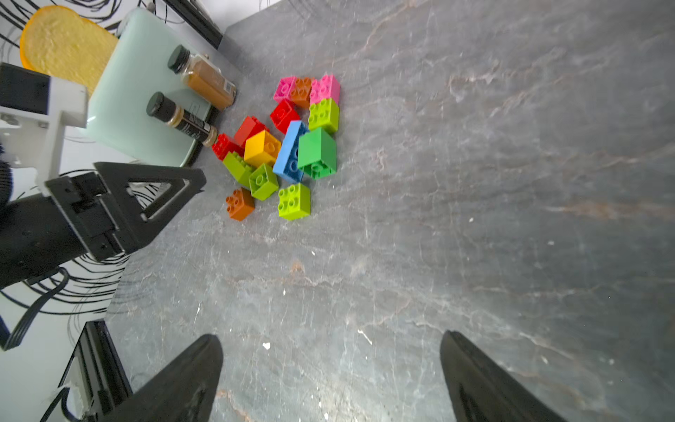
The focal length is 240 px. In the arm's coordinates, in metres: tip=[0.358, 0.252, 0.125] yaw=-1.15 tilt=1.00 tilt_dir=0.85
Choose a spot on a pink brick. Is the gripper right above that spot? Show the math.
Pink brick: pixel (327, 85)
Going straight down, the gripper lands at: (411, 333)
Offset right in the image ≈ -0.062 m
Offset up in the image ≈ 0.258 m
Image right, in the arm's axes = (cos(yaw), sin(yaw)) = (cos(-1.15), sin(-1.15)) = (0.408, -0.913)
Image up, in the arm's axes = (-sin(yaw), cos(yaw)) = (0.913, 0.408)
Move = offset right * image right + offset up * image up = -0.062 * (0.408, -0.913) + 0.258 * (0.913, 0.408) = (0.210, 0.162) m
Target = tip + move = (0.358, 0.252) + (0.210, 0.162) = (0.568, 0.414) m
Length of the move = sqrt(0.210^2 + 0.162^2) = 0.265 m
Lined up (within 0.02 m)? 0.265 >= 0.02, so no
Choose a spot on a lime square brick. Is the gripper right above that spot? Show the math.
Lime square brick: pixel (294, 208)
Going straight down, the gripper lands at: (411, 333)
Offset right in the image ≈ -0.108 m
Offset up in the image ≈ 0.114 m
Image right, in the arm's axes = (cos(yaw), sin(yaw)) = (cos(-1.15), sin(-1.15)) = (0.408, -0.913)
Image up, in the arm's axes = (-sin(yaw), cos(yaw)) = (0.913, 0.408)
Move = offset right * image right + offset up * image up = -0.108 * (0.408, -0.913) + 0.114 * (0.913, 0.408) = (0.060, 0.145) m
Target = tip + move = (0.358, 0.252) + (0.060, 0.145) = (0.418, 0.397) m
Length of the move = sqrt(0.060^2 + 0.145^2) = 0.157 m
Lined up (within 0.02 m)? 0.157 >= 0.02, so no
